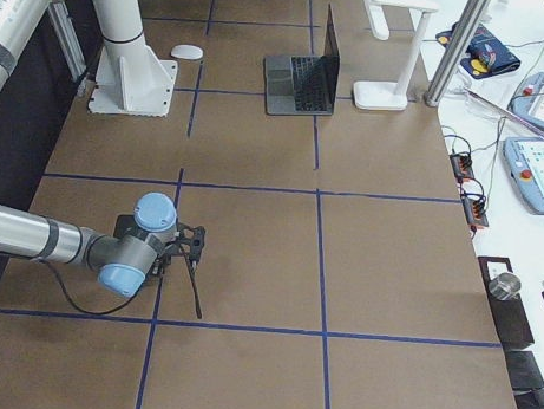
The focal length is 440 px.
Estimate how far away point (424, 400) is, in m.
0.93
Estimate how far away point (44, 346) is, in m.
0.99
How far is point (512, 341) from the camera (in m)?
1.05
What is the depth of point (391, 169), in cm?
129.1
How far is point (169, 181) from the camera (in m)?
1.26
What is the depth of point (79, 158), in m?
1.30
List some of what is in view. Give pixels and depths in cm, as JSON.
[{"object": "usb hub with cables", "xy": [461, 161], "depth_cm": 139.0}, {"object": "aluminium frame post", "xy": [466, 37], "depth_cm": 122.3}, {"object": "metal cylinder on box", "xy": [505, 286], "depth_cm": 108.0}, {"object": "white computer mouse", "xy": [179, 51], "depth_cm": 157.9}, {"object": "blue printed pouch", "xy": [485, 53], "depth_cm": 171.9}, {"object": "white desk lamp", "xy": [393, 95], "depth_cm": 144.0}]
